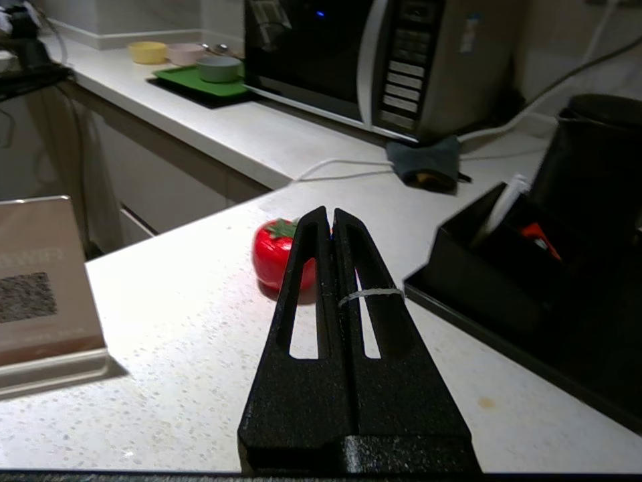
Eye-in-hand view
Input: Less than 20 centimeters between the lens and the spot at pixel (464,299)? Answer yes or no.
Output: No.
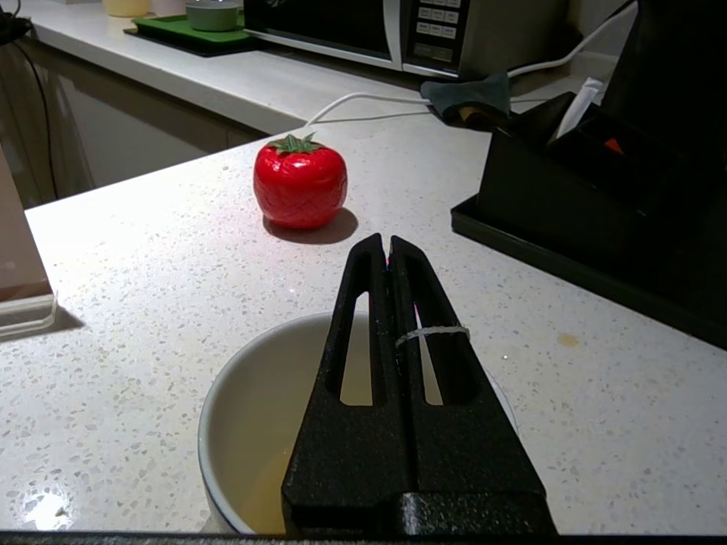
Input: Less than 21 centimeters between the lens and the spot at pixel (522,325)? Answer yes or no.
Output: No.
